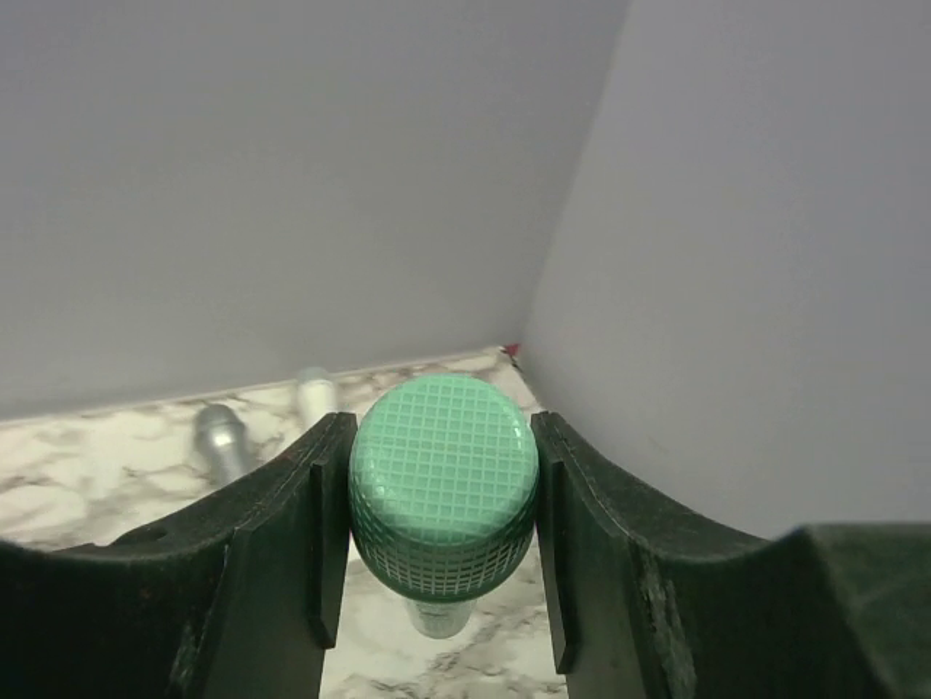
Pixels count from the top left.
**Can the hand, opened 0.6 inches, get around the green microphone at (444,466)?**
No

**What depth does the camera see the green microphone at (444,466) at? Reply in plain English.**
Its depth is about 4.5 inches.

